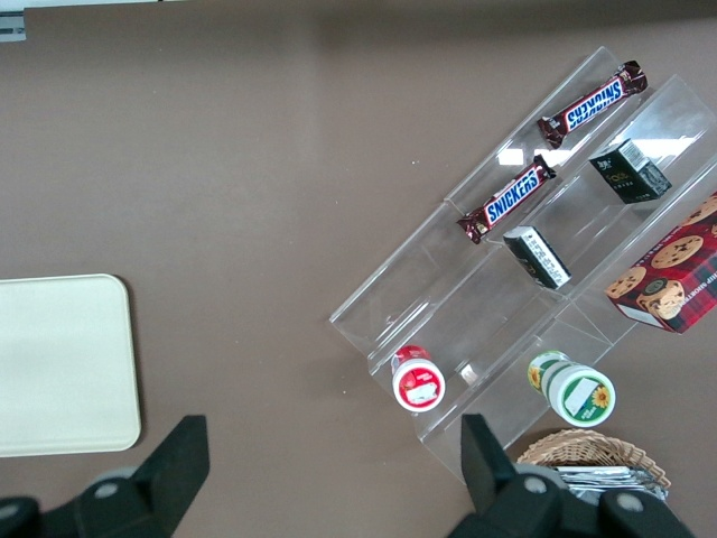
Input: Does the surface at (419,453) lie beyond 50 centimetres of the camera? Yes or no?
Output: Yes.
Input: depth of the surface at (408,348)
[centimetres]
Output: 46.7 centimetres.
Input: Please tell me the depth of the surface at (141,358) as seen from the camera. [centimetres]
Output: 62.8 centimetres.
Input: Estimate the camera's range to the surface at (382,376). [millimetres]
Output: 597 millimetres.
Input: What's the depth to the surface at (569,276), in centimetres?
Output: 46.0 centimetres.
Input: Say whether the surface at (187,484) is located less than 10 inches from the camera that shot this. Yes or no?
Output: Yes.
